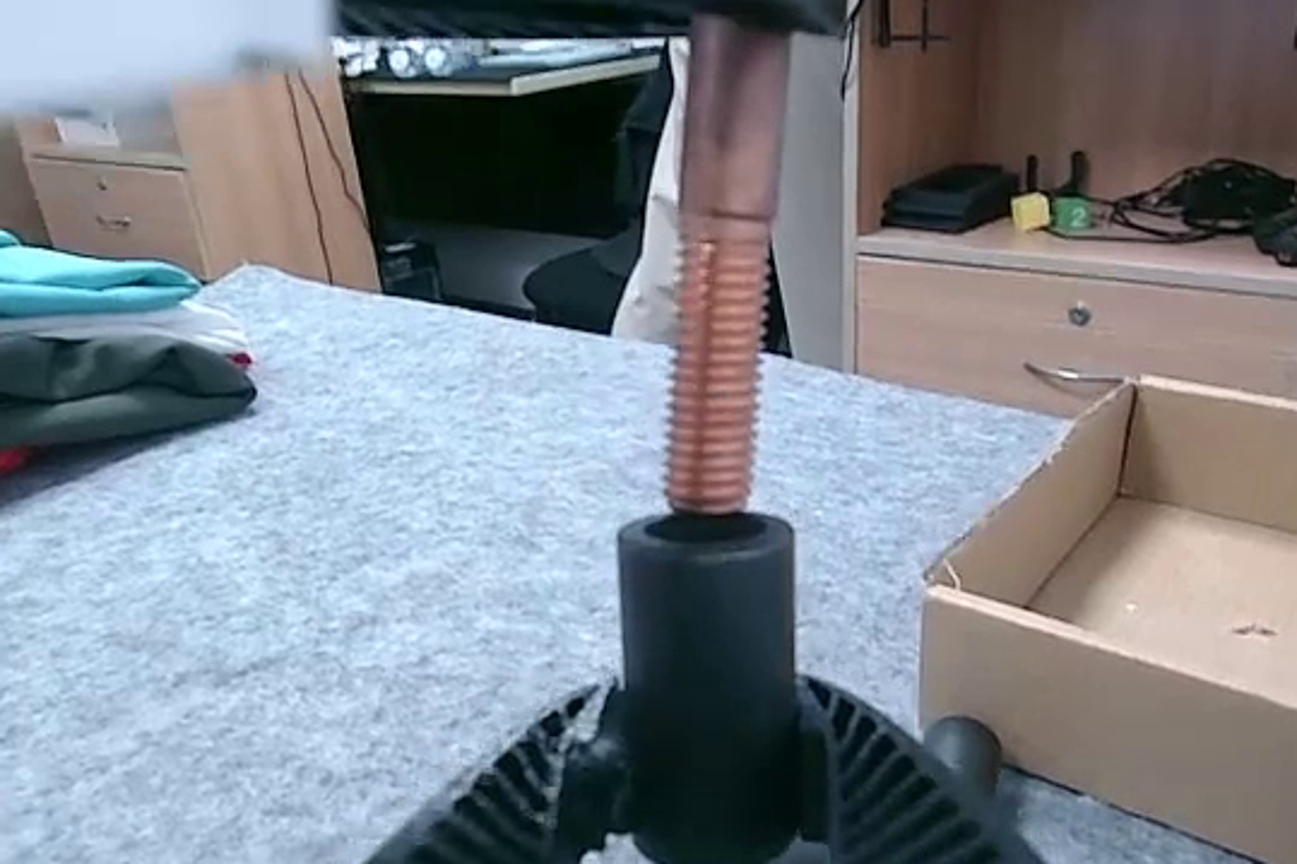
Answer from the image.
What is the depth value of the cardboard box at [1247, 619]?
Answer: 11.6 inches
Tell me the actual length of the copper bolt at [739, 66].
Answer: 1.9 inches
What is the distance between the camera and the copper bolt at [739, 66]?
Answer: 4.2 inches
